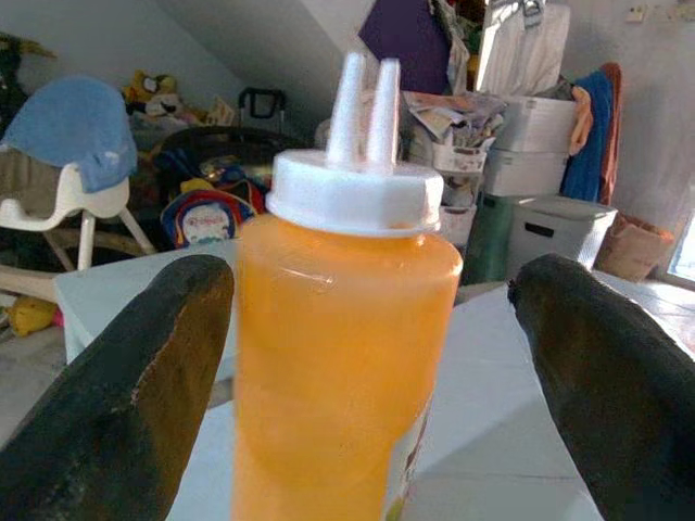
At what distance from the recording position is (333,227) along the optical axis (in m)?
0.088

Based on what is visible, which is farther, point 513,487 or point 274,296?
point 513,487

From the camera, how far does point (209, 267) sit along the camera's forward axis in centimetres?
8.6

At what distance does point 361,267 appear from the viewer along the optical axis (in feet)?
0.282

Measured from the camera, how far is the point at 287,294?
89 mm

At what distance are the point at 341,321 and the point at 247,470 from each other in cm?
5.8

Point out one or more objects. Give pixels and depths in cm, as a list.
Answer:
- bottle [338, 359]: 9.2 cm

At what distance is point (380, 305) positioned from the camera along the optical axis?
87mm

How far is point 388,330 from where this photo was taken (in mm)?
90

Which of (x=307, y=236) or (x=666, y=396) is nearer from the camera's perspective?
(x=666, y=396)

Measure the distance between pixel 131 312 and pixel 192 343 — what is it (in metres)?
0.011

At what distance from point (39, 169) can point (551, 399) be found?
148.1cm

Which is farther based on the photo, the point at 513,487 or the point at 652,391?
the point at 513,487

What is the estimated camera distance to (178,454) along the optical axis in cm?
7.1

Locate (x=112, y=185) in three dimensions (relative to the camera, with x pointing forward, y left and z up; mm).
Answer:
(1192, 635, 190)

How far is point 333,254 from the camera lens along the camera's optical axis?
0.088m

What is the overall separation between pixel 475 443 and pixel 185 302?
238 millimetres

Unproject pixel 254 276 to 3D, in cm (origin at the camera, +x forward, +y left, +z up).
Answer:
(9.3, 1.9, -0.5)
